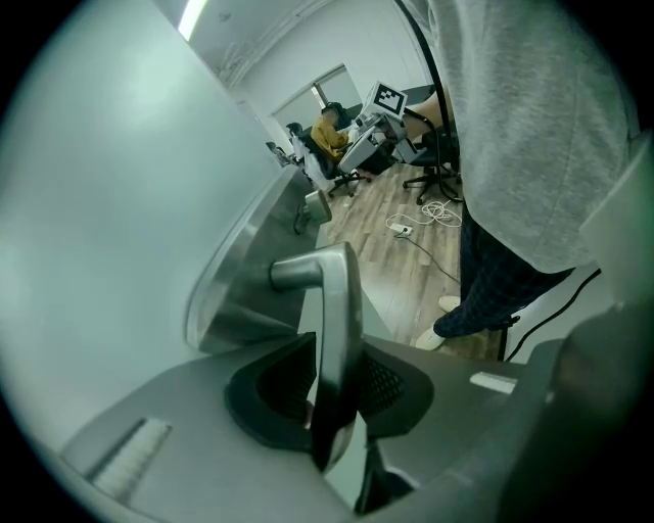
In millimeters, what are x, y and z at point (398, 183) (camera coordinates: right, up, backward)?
(842, 888, -1623)

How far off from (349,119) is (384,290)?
2.303m

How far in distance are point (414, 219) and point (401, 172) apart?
92.8 cm

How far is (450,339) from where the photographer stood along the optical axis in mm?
669

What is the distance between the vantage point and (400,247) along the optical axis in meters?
1.156

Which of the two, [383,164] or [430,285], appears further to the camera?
[430,285]

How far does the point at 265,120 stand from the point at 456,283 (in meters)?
4.142

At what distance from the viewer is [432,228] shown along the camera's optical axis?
109.4 centimetres

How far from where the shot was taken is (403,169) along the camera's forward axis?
174.2cm

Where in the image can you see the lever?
[330,305]

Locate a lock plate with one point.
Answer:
[230, 297]

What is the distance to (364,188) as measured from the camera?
6.190 ft

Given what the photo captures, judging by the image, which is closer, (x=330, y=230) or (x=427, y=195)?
(x=427, y=195)

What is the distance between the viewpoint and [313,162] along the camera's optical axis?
68.40 inches

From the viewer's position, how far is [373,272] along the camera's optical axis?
1160 mm

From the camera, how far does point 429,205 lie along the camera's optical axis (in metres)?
1.218

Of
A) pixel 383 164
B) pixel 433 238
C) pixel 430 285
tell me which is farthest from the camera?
pixel 433 238

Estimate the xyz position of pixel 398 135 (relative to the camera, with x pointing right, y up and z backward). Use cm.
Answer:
(13.7, 23.9, -23.5)

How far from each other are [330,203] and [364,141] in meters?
1.868
